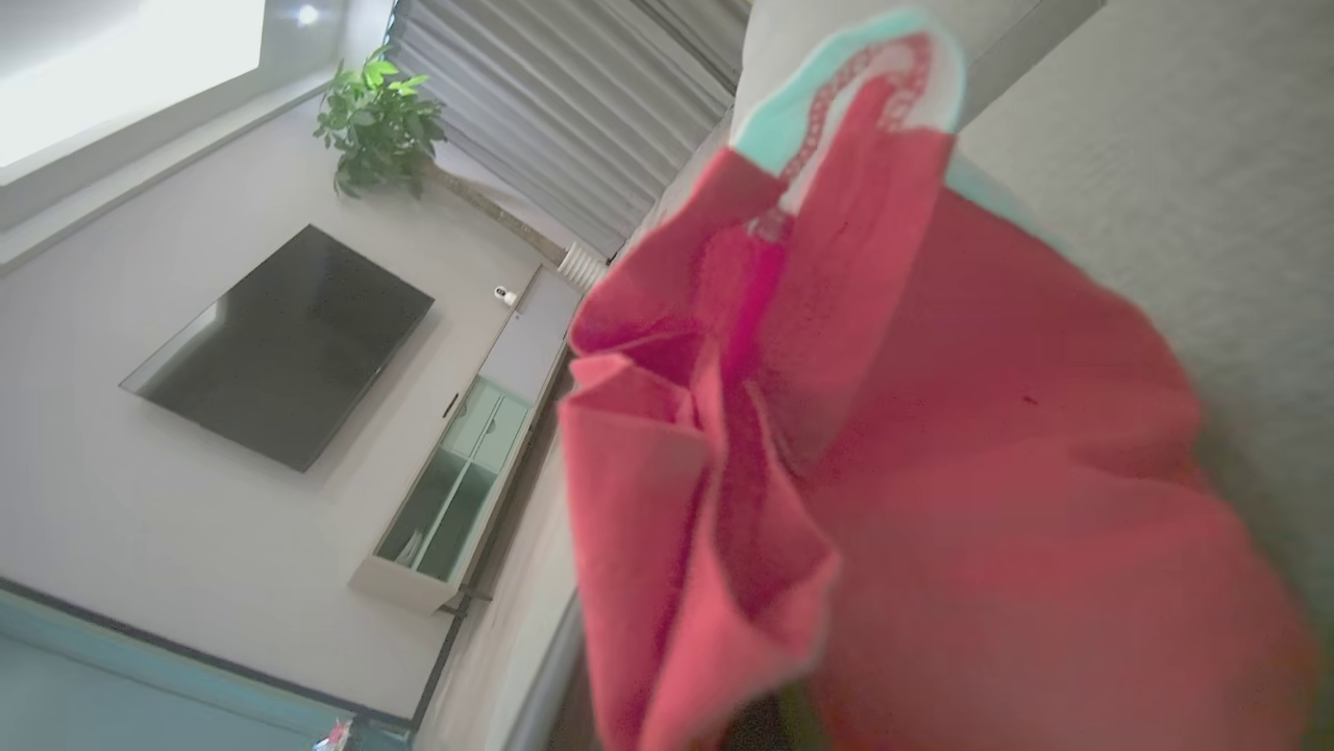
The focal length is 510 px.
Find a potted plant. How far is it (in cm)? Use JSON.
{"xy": [377, 118], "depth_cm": 288.7}
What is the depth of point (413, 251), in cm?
308.1
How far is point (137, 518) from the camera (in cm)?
175.5
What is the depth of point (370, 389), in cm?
246.7
